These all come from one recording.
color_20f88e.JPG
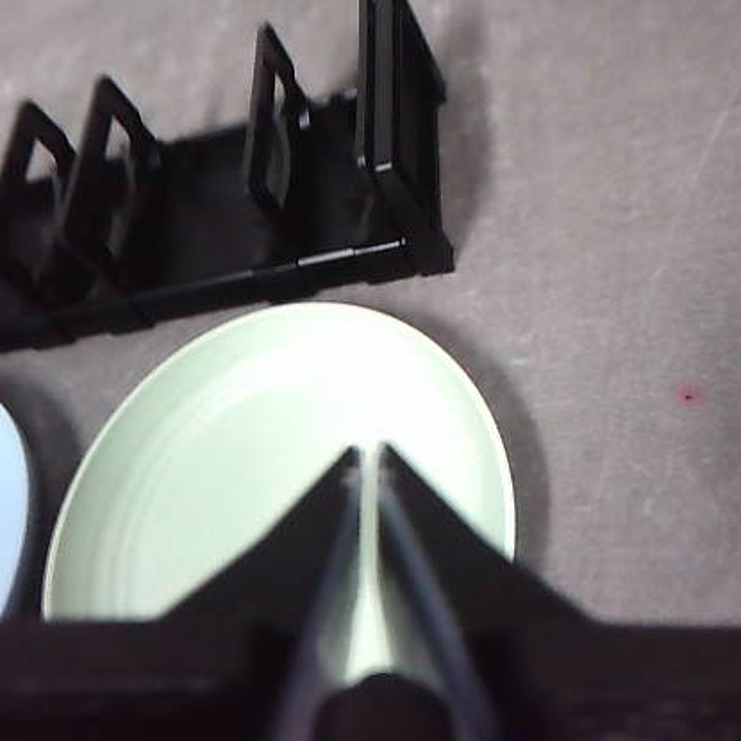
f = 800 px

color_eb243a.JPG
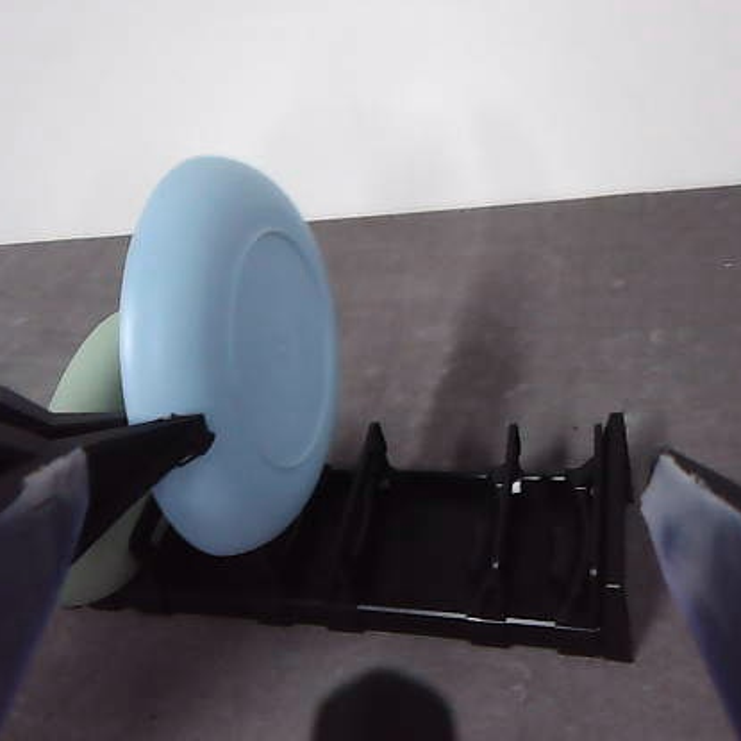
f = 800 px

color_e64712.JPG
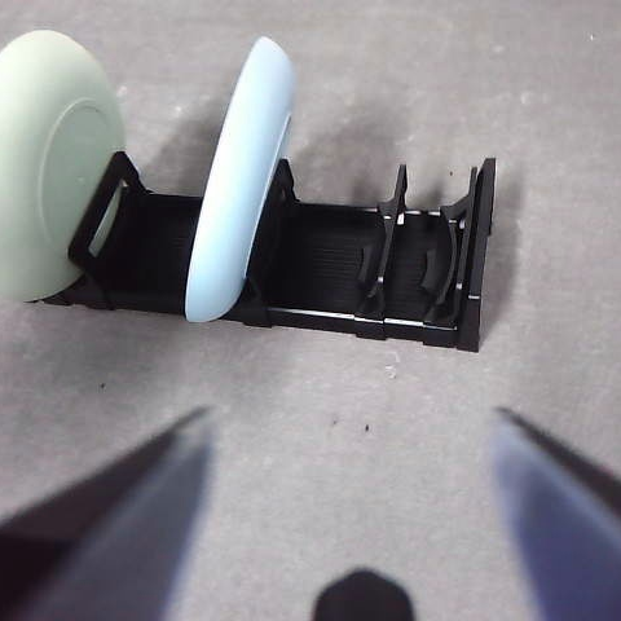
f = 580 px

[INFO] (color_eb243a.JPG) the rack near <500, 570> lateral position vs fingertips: right: 76 mm
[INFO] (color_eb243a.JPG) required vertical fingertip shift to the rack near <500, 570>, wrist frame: down: 240 mm
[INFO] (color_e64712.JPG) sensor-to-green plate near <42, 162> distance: 382 mm
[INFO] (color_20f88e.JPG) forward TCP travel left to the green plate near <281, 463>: 194 mm
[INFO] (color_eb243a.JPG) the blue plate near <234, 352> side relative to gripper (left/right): left
